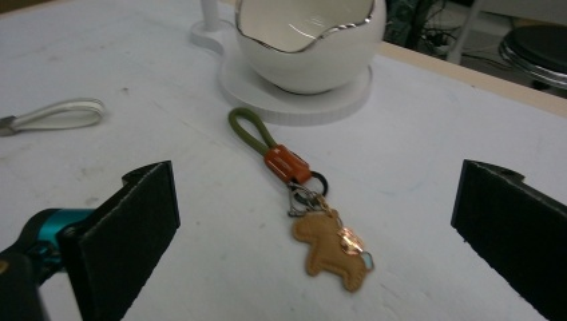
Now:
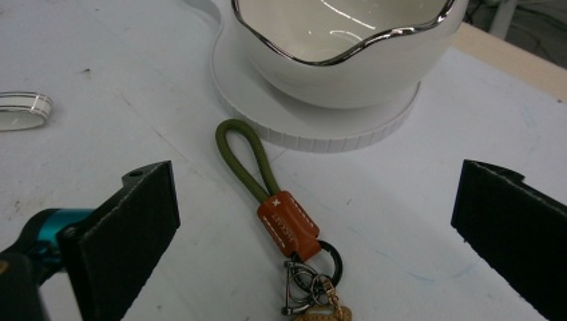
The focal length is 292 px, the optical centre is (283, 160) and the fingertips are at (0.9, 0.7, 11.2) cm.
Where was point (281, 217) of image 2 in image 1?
[281, 159]
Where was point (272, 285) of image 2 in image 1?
[279, 204]
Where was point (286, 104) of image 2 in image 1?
[278, 96]
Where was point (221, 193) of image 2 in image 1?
[235, 154]
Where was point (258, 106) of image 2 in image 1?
[257, 97]
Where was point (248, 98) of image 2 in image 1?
[249, 93]
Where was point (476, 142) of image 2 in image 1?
[418, 113]
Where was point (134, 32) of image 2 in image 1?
[157, 64]
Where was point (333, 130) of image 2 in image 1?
[313, 108]
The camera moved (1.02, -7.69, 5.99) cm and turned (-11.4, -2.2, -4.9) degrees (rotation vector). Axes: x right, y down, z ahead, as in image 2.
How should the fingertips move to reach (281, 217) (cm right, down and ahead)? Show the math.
Same point in image 1: (281, 159)
Lens distortion: small
With the camera's turn undone = (281, 159) rotated by (11.4, 2.2, 4.9) degrees = (295, 100)
Disparity in y = 100 - 217 = -117 px
Pixels from centre = 100 - 160 = -60 px
Depth = (focal length * move down - pixels from centre * move ahead) / disparity = (292 * (-7.69) - (-60) * 5.99) / (-117) = (-2245.48 - (-359.4)) / (-117) = -1886.08 / (-117) = 16.1 cm
Right of the camera = (x - centre x) * depth / focal length = (281 - 283) * 16.1 / 292 = -0.1 cm
Down from the camera = (y - centre y) * depth / focal length = (217 - 160) * 16.1 / 292 = 3.1 cm
From the fingertips = (right, down, depth) - fingertips = (-0.1, 3.1, 16.1) - (0.9, 0.7, 11.2) = (-1.0, 2.4, 4.9) cm
Would closing now pinch that exact spot? no
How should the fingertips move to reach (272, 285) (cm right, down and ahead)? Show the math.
Same point in image 1: (279, 204)
Lens distortion: small
With the camera's turn undone = (279, 204) rotated by (11.4, 2.2, 4.9) degrees = (289, 146)
Disparity in y = 146 - 285 = -139 px
Pixels from centre = 146 - 160 = -14 px
Depth = (focal length * move down - pixels from centre * move ahead) / disparity = (292 * (-7.69) - (-14) * 5.99) / (-139) = (-2245.48 - (-83.86)) / (-139) = -2161.62 / (-139) = 15.6 cm
Right of the camera = (x - centre x) * depth / focal length = (272 - 283) * 15.6 / 292 = -0.6 cm
Down from the camera = (y - centre y) * depth / focal length = (285 - 160) * 15.6 / 292 = 6.7 cm
From the fingertips = (right, down, depth) - fingertips = (-0.6, 6.7, 15.6) - (0.9, 0.7, 11.2) = (-1.5, 6.0, 4.4) cm
Would closing now pinch that exact spot? no
